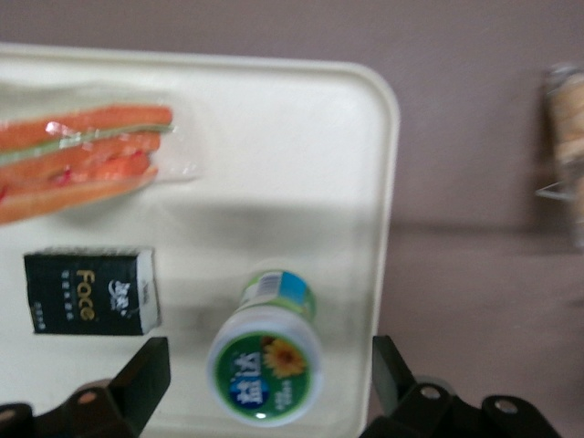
the green gum near 266,362 or the tray near 301,138 in front - the green gum
farthest of the black packet near 91,290 and the spot at pixel 403,403 - the black packet near 91,290
the spot at pixel 537,57 depth (from camera) - 21.0cm
viewer distance to the spot at pixel 513,303 - 23.7cm
the spot at pixel 130,332 camera range - 21.9cm
depth reading for the spot at pixel 480,336 - 24.2cm
the spot at pixel 200,265 distance to camera - 23.9cm
